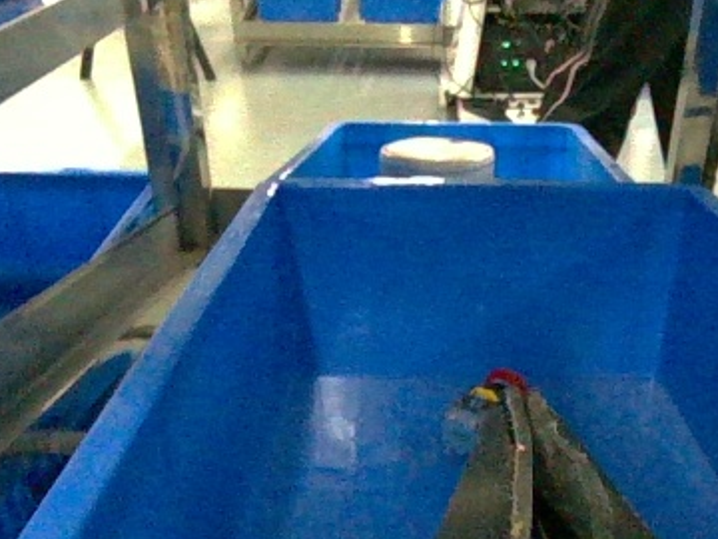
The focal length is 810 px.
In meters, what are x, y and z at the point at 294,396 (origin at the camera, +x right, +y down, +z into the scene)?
(-0.051, 0.100, 0.643)

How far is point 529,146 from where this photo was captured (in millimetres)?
1060

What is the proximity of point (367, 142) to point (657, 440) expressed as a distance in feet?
2.03

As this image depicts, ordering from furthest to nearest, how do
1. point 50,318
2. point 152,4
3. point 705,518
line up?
1. point 152,4
2. point 50,318
3. point 705,518

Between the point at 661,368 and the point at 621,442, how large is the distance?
0.328ft

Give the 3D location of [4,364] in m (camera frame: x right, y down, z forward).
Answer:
(-0.298, 0.080, 0.713)

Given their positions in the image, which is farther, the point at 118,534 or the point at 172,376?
the point at 172,376

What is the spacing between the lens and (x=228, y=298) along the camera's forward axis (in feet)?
1.53

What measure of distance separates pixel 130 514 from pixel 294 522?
24.1 cm

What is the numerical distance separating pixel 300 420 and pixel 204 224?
550 mm

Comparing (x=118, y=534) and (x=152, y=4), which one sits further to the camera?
(x=152, y=4)

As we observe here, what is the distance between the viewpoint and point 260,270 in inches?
21.58

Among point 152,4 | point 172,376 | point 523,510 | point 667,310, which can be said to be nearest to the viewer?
point 523,510

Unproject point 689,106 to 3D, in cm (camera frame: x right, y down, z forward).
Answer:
(39.2, -19.5, 91.6)

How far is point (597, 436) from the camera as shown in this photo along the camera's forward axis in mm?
597

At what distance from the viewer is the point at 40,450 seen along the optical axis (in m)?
0.71

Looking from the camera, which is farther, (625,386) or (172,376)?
(625,386)

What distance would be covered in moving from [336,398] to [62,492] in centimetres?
40.0

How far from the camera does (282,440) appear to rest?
59.4 cm

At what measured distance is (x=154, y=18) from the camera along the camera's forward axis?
99.5 centimetres

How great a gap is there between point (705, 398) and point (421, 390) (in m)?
0.23

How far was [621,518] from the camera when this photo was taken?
0.07m

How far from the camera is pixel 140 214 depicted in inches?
44.88
